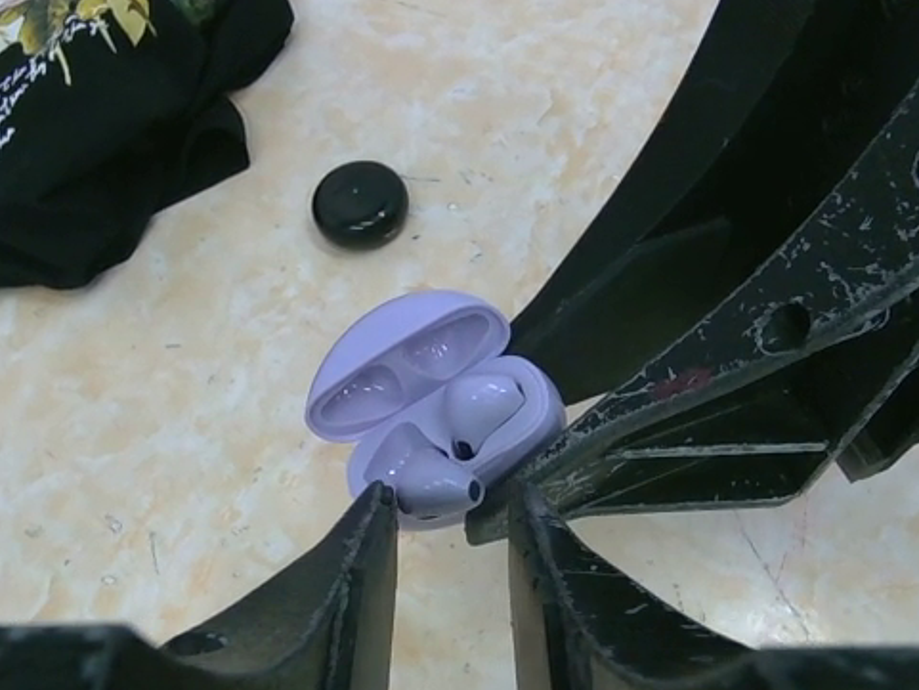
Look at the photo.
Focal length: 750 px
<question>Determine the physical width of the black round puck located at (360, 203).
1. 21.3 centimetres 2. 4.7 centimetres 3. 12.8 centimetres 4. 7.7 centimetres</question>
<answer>2. 4.7 centimetres</answer>
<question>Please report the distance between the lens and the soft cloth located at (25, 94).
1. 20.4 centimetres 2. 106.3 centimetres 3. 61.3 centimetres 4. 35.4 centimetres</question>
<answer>4. 35.4 centimetres</answer>
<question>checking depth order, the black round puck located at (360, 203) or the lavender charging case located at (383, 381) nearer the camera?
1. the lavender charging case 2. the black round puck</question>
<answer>1. the lavender charging case</answer>
